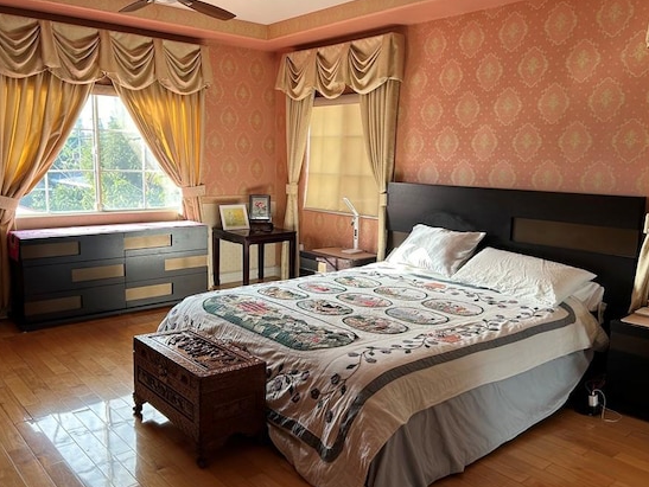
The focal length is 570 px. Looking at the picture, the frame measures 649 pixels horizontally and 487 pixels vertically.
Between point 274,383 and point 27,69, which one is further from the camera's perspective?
point 27,69

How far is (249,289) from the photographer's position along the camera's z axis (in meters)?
3.71

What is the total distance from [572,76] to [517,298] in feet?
4.91

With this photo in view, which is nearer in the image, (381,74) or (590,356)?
(590,356)

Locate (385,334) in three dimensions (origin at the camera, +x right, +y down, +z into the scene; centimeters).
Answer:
(30, 45, 284)

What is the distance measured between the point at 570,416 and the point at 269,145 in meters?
4.13

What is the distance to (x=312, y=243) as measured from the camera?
595 centimetres

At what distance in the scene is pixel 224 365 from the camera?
8.64 ft

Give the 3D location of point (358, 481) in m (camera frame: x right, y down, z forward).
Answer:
(0.14, 0.94, 2.26)

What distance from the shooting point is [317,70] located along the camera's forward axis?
17.7 ft

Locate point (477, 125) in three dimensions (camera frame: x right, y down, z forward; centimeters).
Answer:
(115, -89, 433)

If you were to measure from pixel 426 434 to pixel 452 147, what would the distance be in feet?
8.66

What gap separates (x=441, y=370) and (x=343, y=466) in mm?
610

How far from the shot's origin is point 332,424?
240 centimetres

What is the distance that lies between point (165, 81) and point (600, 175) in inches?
145

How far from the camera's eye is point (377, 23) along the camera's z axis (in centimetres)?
471

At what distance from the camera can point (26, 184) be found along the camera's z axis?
458 centimetres

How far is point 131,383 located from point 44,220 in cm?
208

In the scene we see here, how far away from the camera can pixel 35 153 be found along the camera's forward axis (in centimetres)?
462

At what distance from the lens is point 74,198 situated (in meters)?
5.05

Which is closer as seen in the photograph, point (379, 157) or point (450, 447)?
point (450, 447)

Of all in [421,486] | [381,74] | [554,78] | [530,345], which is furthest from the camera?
[381,74]

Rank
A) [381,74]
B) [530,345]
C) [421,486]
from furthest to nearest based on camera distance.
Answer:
[381,74] > [530,345] > [421,486]
